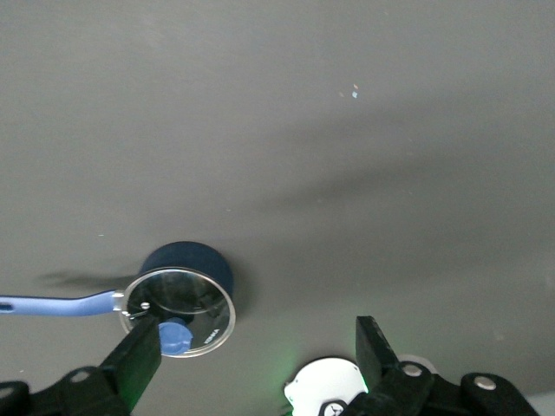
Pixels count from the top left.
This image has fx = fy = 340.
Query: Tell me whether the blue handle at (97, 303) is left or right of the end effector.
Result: Left.
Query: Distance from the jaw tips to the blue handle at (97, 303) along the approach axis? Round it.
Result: ~34 cm.
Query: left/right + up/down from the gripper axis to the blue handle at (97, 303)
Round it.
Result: 27 cm left; 11 cm down.
